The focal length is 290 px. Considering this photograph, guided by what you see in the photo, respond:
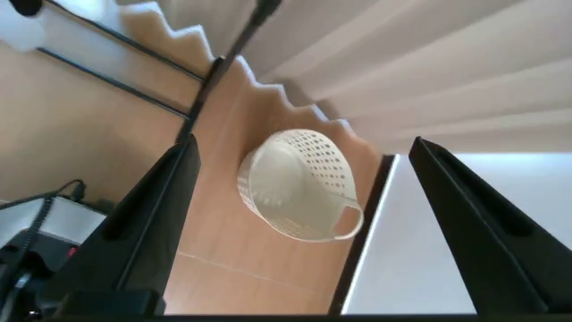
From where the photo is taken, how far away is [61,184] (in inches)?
39.55

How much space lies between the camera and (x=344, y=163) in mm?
1103

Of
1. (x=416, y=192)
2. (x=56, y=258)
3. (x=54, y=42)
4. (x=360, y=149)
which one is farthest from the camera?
(x=360, y=149)

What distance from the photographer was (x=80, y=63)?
40.07 inches

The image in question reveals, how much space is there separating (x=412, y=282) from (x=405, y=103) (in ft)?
2.262

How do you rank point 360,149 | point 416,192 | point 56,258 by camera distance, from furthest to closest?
point 360,149 → point 416,192 → point 56,258

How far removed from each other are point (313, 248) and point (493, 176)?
81.6 cm

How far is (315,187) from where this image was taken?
4.225 ft

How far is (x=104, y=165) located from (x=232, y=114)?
0.530 metres

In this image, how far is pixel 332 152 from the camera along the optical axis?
3.648ft

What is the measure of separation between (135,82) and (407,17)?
95.5 centimetres

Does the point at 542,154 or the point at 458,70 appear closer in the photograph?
the point at 458,70

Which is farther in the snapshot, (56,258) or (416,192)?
(416,192)

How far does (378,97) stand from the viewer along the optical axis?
3.281 feet

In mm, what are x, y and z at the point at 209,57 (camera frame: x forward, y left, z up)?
(1213, 319, 443)

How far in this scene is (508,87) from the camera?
70.4 cm

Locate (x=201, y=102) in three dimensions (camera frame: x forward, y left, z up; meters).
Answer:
(1.167, 0.339, 0.245)

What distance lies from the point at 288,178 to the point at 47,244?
0.884 m

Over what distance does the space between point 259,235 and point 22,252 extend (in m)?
0.807

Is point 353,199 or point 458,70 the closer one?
point 458,70

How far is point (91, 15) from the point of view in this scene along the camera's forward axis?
2.497 feet

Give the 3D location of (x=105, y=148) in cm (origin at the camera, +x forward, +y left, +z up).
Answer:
(105.7, 66.5, 5.6)

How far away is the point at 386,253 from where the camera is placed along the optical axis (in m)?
1.288
